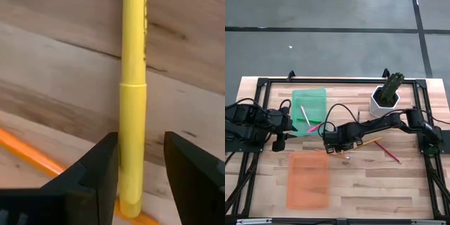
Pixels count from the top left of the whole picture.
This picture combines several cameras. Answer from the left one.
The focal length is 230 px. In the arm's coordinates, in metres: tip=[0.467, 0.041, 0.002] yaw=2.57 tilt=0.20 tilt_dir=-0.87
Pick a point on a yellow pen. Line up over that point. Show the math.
Yellow pen: pixel (132, 102)
Going straight down, the gripper lands at: (144, 140)
Offset right in the picture ≈ -0.005 m
Offset up in the picture ≈ 0.022 m
Picture right, in the arm's axes = (cos(yaw), sin(yaw)) = (cos(2.57), sin(2.57)) = (-0.841, 0.541)
Picture up, in the arm's axes = (-sin(yaw), cos(yaw)) = (-0.541, -0.841)
Move = offset right × picture right + offset up × picture up = -0.005 × (-0.841, 0.541) + 0.022 × (-0.541, -0.841) = (-0.008, -0.021) m
Target = tip + move = (0.467, 0.041) + (-0.008, -0.021) = (0.459, 0.020) m
Distance to move = √((-0.008)² + (-0.021)²) = 0.022 m
Lined up before the move (within 0.02 m)? 0.022 ≥ 0.02, so no
